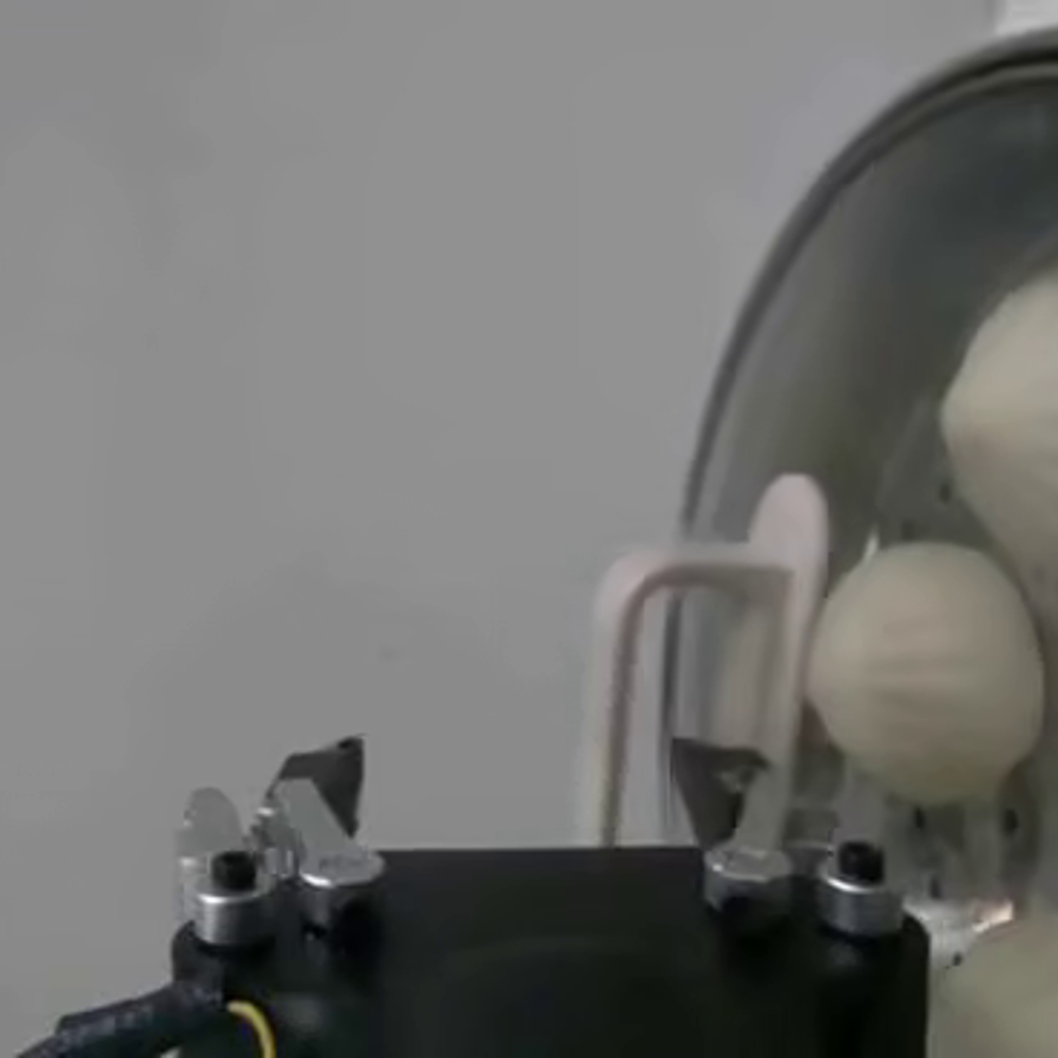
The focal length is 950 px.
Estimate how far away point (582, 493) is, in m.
0.535
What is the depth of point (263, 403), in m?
0.513
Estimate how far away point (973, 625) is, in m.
0.260
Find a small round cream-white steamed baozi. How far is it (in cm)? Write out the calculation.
Location: (924, 674)
Edges: (925, 544), (925, 803)
Apparent size = 803 - 544 = 259 px
Actual size ≈ 7.5 cm
Depth = focal length × actual size / apparent size = 950 × 7.5 / 259 = 27.5 cm
